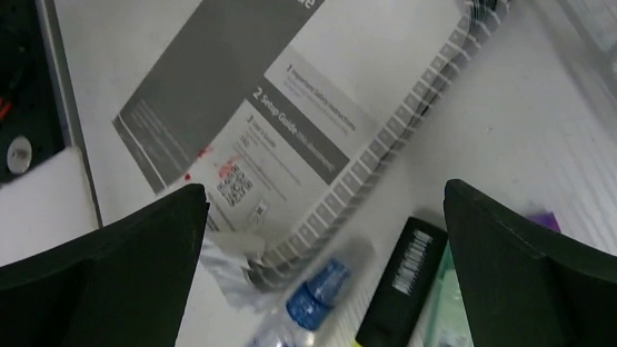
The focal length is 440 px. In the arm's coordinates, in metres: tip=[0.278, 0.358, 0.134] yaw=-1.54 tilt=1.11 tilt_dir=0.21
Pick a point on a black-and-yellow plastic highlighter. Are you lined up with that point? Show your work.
Black-and-yellow plastic highlighter: at (388, 310)
Going straight down, the gripper lands at: (396, 205)
Offset right in the picture ≈ -0.004 m
Offset up in the picture ≈ -0.055 m
Picture right, in the arm's axes = (cos(yaw), sin(yaw)) = (cos(-1.54), sin(-1.54)) = (0.031, -1.000)
Picture up, in the arm's axes = (-sin(yaw), cos(yaw)) = (1.000, 0.031)
Move = offset right × picture right + offset up × picture up = -0.004 × (0.031, -1.000) + (-0.055) × (1.000, 0.031) = (-0.055, 0.002) m
Target = tip + move = (0.278, 0.358) + (-0.055, 0.002) = (0.223, 0.360) m
Distance to move = √((-0.055)² + 0.002²) = 0.055 m
Lined up (within 0.02 m)? 0.055 ≥ 0.02, so no
